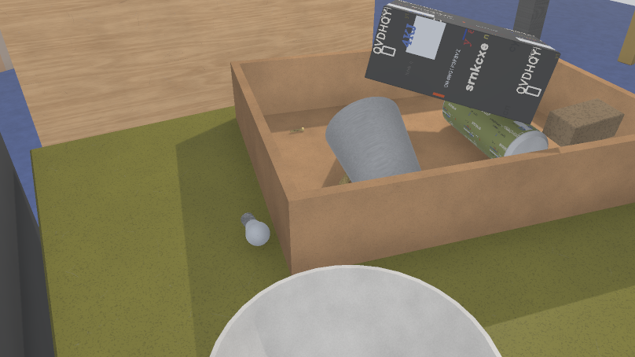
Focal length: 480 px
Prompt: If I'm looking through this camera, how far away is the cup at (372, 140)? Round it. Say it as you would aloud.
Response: forty-two centimetres

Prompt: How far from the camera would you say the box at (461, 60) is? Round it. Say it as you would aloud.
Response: forty-five centimetres

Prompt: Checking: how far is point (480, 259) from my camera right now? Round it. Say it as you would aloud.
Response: forty centimetres

